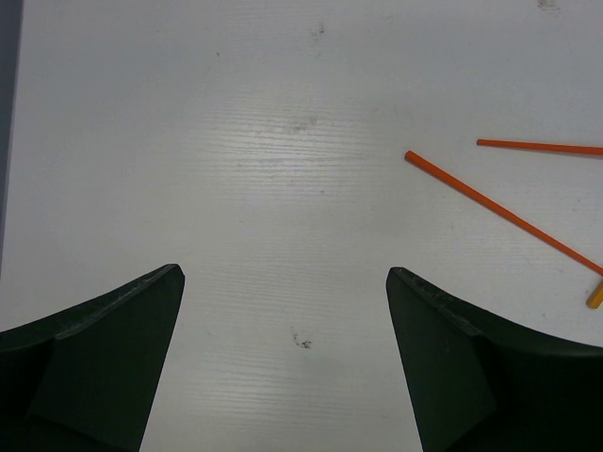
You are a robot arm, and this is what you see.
Input: what depth is the spot at pixel (172, 243) at
No need to be exact.
Output: 323 mm
Input: distance the spot at pixel (350, 329) and the spot at pixel (36, 125)
No need to be exact.
Output: 343 mm
Input: how far is the spot at pixel (172, 243) from the spot at pixel (132, 97) in real life
No need to be exact.
Output: 140 mm
Input: How far away does the spot at pixel (36, 125) sit from the point where this was shot? No need to be exact.
Output: 342 mm
Input: Range to the spot at pixel (350, 329)? No need to be exact.
Output: 306 mm
Input: The spot at pixel (132, 97) nearer to the lens than the spot at pixel (143, 356)? Reply YES or NO.
Output: NO
Input: From the camera, how far is the spot at pixel (252, 334)? No need to be exact.
Output: 313 mm
